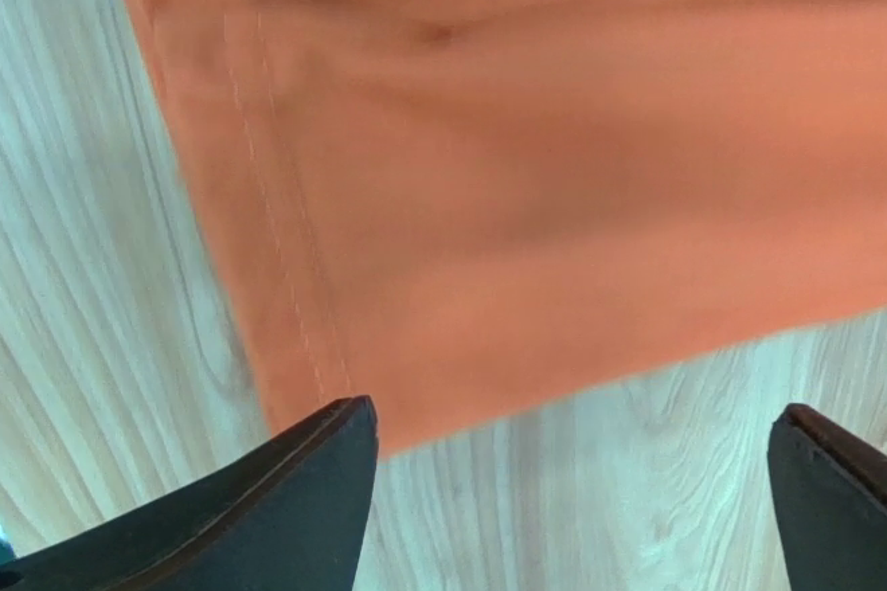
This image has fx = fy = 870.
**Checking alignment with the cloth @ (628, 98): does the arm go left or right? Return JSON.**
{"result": "right"}

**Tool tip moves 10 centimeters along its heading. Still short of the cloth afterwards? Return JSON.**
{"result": false}

